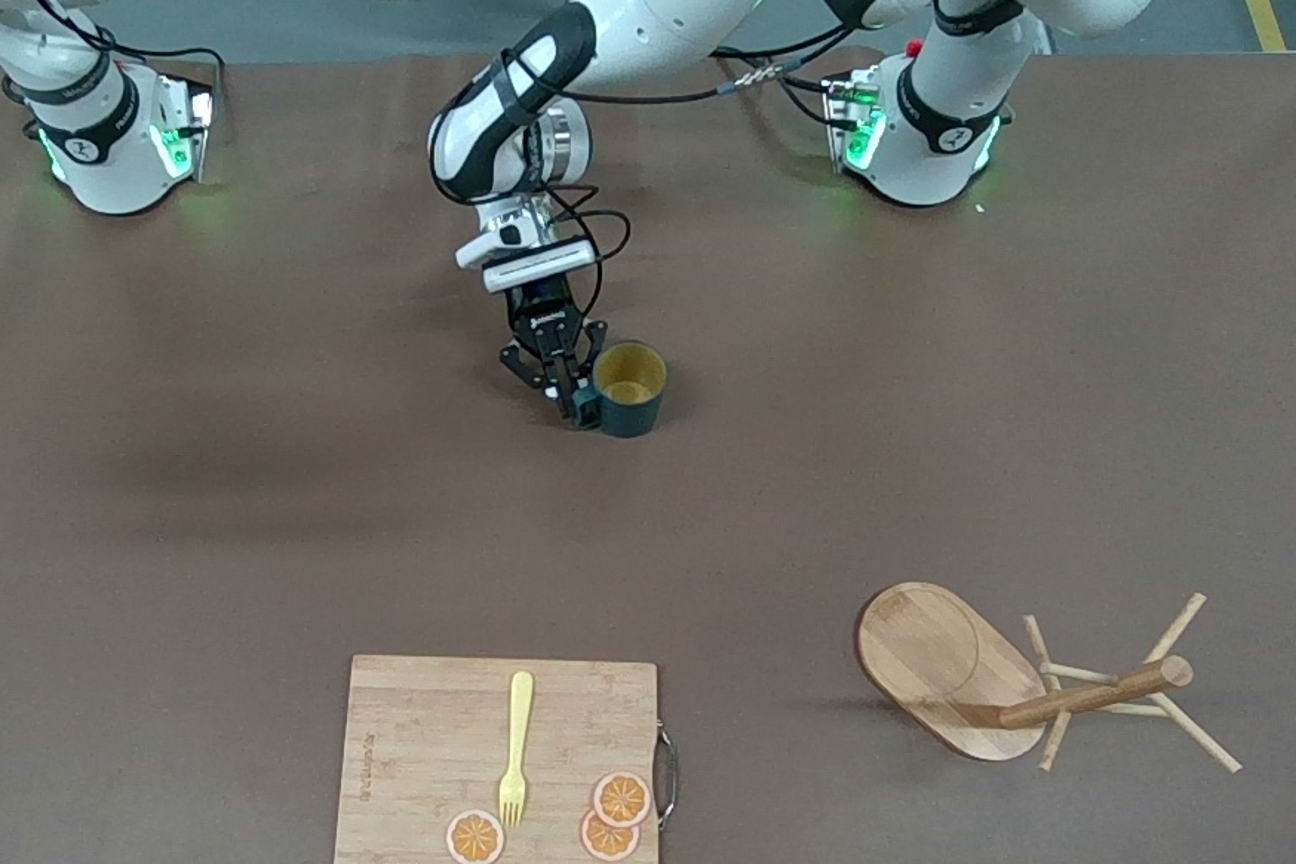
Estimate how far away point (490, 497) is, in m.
1.14
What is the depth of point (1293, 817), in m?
1.00
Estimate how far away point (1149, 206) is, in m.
1.28
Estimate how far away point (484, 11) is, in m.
2.48
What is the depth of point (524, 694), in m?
1.03
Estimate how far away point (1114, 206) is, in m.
1.27
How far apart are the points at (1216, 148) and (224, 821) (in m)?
1.51
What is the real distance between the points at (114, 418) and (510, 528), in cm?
50.4
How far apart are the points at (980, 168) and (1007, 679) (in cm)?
67.5
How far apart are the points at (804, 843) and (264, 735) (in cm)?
57.7
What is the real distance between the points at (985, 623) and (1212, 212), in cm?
66.6
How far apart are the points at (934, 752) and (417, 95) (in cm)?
105.1
